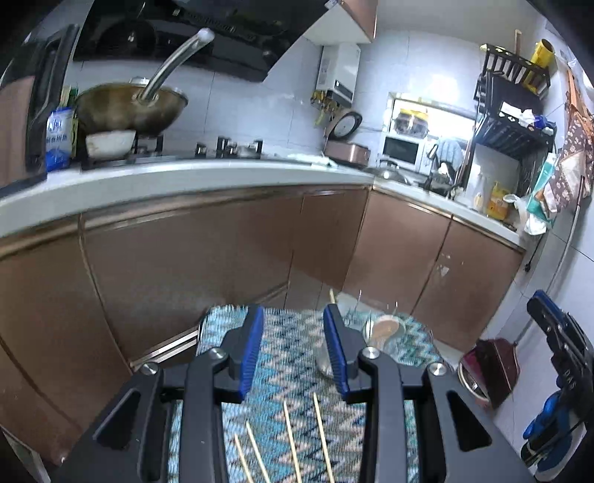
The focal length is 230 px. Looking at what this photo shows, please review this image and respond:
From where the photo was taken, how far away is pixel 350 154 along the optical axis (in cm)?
137.7

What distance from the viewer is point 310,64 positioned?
111.7cm

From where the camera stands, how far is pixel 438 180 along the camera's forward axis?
49.04 inches

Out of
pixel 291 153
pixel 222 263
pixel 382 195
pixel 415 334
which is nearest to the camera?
pixel 222 263

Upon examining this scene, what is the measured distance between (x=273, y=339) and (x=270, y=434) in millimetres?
220

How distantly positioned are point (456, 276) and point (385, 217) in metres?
0.48

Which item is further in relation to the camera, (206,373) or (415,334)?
(415,334)

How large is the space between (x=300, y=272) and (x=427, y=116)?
149.5 cm

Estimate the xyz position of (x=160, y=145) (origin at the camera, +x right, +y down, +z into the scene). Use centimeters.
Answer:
(-38.3, -30.0, 52.4)

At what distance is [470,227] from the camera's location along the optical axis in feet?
2.72

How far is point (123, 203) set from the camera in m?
0.27

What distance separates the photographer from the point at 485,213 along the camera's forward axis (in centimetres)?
108.6

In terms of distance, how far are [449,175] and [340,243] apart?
91.8 cm

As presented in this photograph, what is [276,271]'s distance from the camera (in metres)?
0.69

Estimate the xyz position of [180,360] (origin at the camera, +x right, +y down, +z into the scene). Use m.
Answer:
(-0.280, 0.271, 0.465)

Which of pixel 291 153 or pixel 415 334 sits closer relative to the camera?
pixel 415 334

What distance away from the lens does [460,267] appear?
2.944ft
